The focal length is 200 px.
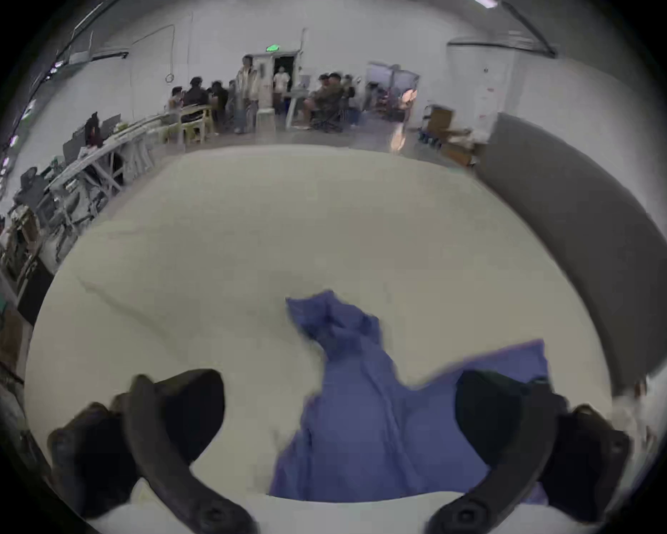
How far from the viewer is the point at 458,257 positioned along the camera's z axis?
0.44 metres

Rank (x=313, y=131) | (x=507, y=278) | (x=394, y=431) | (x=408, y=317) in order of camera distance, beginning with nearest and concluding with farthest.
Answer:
(x=394, y=431)
(x=408, y=317)
(x=507, y=278)
(x=313, y=131)

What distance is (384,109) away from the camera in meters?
5.20

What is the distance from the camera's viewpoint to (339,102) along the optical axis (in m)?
3.00

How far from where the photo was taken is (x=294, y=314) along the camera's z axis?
280 mm

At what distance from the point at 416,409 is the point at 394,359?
11.1 centimetres

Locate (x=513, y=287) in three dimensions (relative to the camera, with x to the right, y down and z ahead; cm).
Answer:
(48.9, 5.3, 41.0)

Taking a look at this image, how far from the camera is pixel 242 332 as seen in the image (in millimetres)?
258

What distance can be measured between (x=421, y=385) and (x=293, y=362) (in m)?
0.18

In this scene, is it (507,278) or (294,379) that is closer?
(294,379)

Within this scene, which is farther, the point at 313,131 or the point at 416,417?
the point at 313,131

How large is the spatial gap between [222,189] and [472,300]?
0.68m

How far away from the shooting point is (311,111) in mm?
3136

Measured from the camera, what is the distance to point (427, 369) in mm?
256

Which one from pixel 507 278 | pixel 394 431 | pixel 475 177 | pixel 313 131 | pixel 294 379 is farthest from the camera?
pixel 313 131

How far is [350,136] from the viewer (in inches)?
119.10

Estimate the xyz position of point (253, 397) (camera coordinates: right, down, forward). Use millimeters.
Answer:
(-100, 159, 204)

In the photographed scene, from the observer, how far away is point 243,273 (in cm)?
32.4

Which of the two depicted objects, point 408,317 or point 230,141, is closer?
point 408,317

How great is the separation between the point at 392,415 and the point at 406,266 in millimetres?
299

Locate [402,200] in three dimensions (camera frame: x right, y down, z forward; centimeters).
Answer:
(21.2, -20.5, 58.3)

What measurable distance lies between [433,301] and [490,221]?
0.59m

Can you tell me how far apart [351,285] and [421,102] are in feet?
24.84
